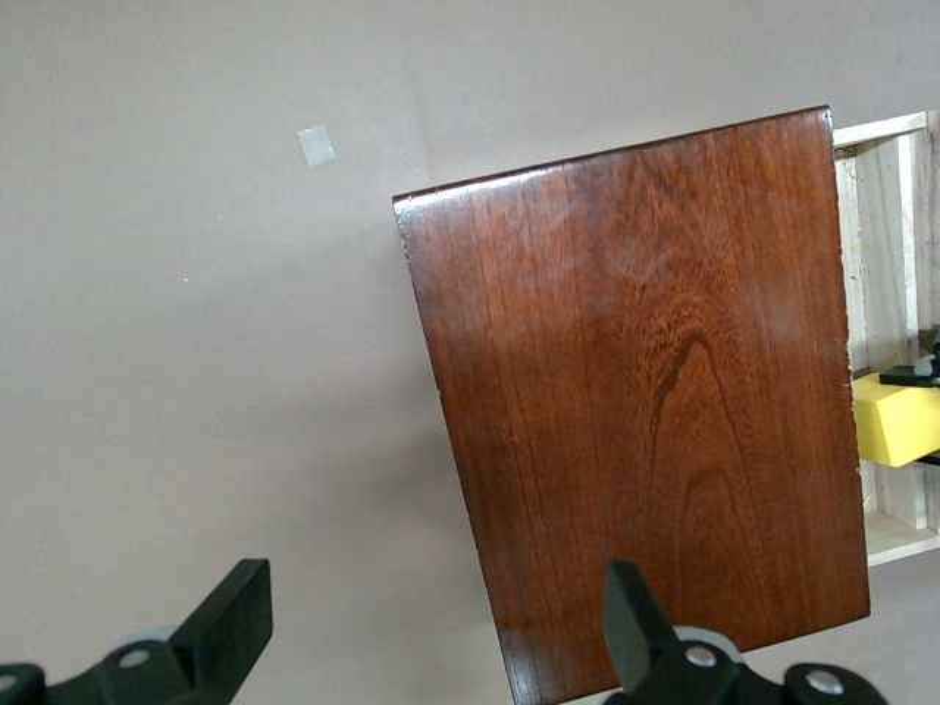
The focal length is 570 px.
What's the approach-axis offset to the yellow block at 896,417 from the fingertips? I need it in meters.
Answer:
about 0.227 meters
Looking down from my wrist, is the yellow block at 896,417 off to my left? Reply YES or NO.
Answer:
NO
